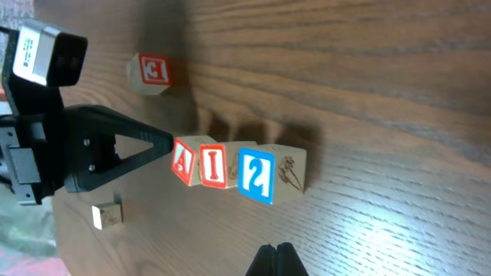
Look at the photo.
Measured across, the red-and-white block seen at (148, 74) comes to 40 millimetres.
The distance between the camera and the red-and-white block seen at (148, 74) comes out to 268 millimetres.
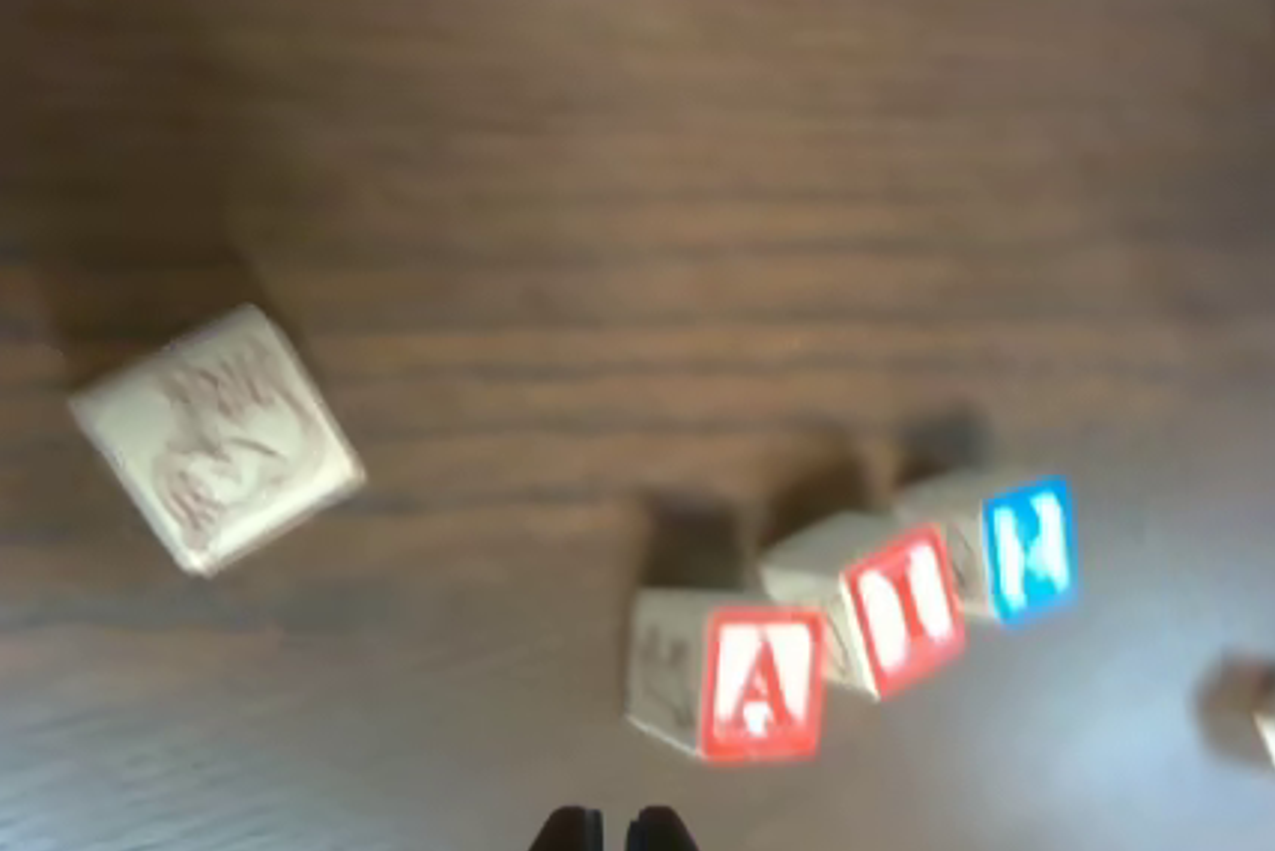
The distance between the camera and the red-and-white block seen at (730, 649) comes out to 191 millimetres.
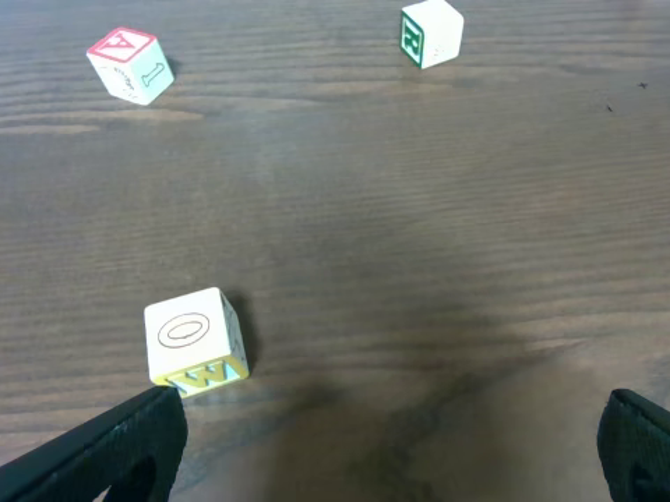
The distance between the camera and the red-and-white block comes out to 261 millimetres.
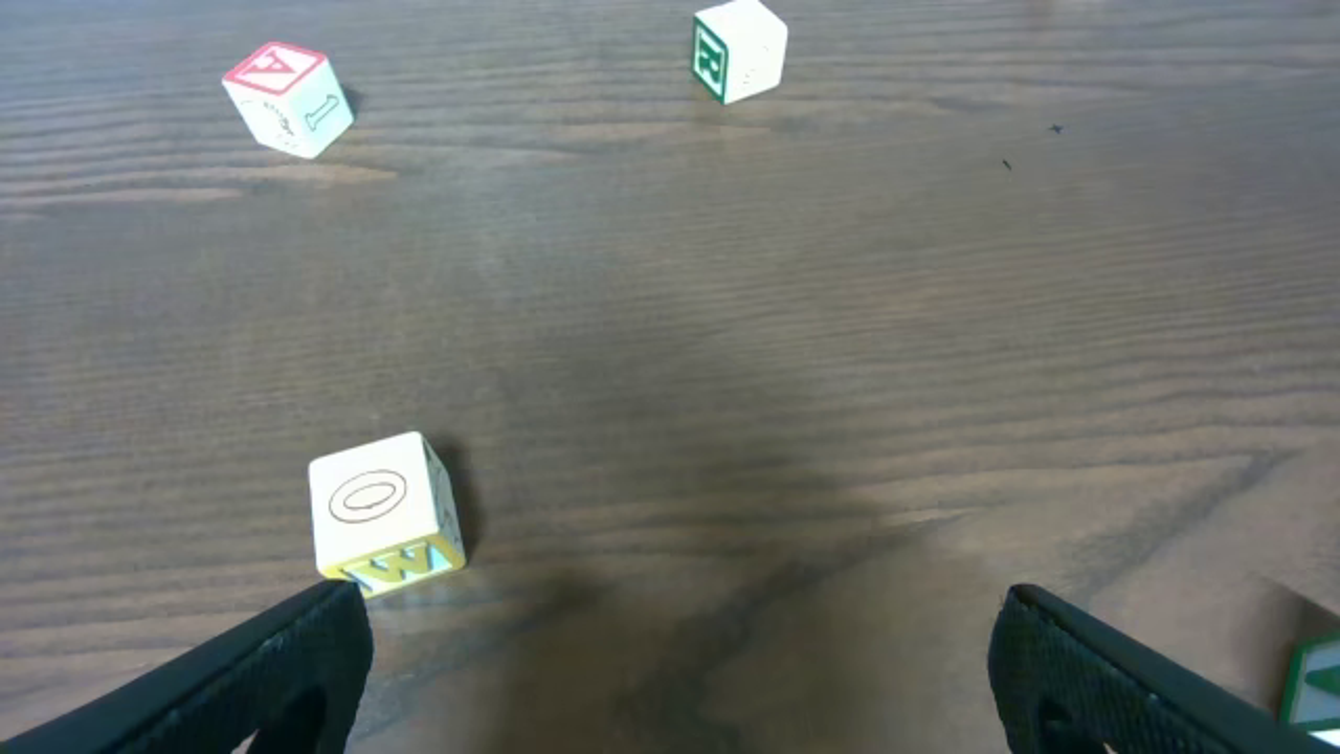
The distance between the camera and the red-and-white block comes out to 262 millimetres.
